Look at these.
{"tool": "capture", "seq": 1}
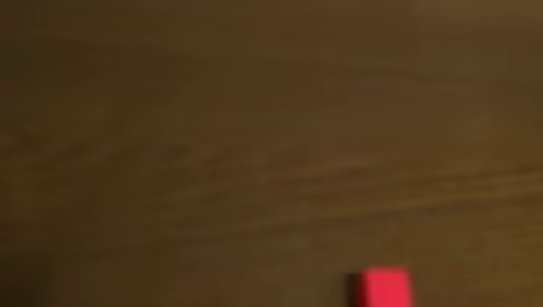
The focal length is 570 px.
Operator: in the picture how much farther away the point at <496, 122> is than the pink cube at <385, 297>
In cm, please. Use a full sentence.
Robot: Behind the pink cube at <385, 297>, at a greater camera distance, sits the point at <496, 122>, by 13.6 cm.
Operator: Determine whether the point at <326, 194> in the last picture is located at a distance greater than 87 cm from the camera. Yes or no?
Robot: no
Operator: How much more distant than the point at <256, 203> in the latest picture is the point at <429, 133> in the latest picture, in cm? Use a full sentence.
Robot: Seen from the camera, the point at <429, 133> in the latest picture lies further off than the point at <256, 203> in the latest picture by about 6.1 cm.
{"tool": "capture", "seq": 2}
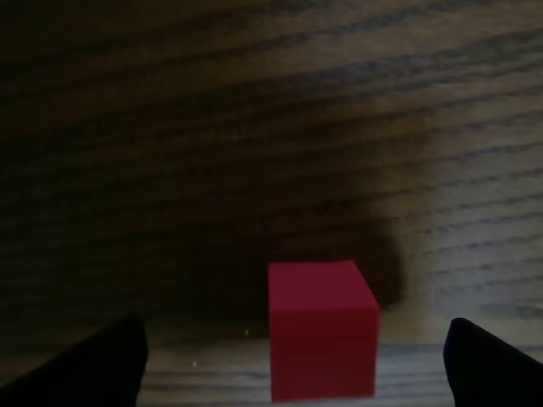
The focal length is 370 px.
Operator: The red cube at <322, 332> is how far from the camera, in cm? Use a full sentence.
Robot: The camera sees the red cube at <322, 332> at a depth of 8.4 cm.
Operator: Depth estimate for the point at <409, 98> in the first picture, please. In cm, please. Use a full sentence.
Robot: From the lens, the point at <409, 98> in the first picture is about 46.2 cm away.
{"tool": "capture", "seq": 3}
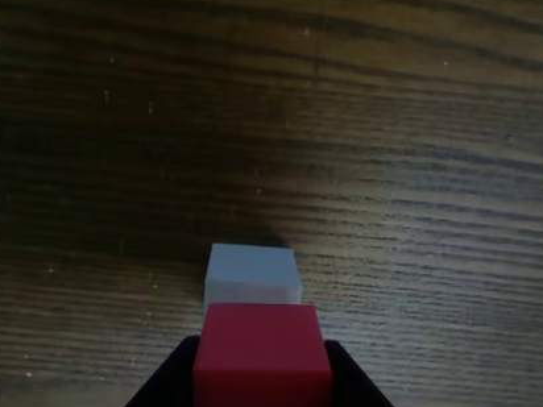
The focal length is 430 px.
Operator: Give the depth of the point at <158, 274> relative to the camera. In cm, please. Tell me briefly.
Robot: The point at <158, 274> is at a depth of 13.7 cm.
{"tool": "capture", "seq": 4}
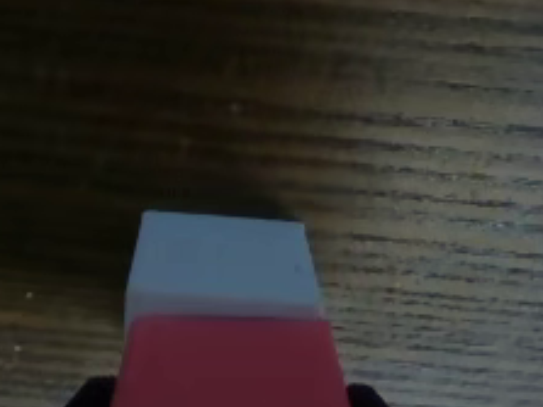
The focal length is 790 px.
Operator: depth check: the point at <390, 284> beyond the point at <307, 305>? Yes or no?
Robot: yes
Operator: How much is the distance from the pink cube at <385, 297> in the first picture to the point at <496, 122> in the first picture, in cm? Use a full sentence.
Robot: The real-world distance between the pink cube at <385, 297> in the first picture and the point at <496, 122> in the first picture is approximately 21.4 cm.
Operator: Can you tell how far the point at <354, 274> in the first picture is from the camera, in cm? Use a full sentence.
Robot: Measured from the camera, the point at <354, 274> in the first picture is 35.1 cm away.
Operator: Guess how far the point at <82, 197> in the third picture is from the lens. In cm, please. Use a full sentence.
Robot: The range from the camera to the point at <82, 197> in the third picture is 12.9 cm.
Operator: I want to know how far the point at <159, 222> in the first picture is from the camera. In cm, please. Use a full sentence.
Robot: From where the picture was taken, the point at <159, 222> in the first picture is about 36.1 cm away.
